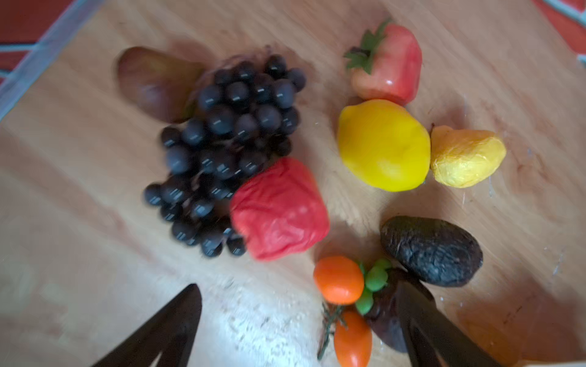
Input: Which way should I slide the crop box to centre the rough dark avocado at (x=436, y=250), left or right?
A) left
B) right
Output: B)
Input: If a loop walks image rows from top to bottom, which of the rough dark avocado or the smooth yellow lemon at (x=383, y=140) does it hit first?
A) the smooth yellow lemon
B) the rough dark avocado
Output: A)
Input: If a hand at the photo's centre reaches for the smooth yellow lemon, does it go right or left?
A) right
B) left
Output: A)
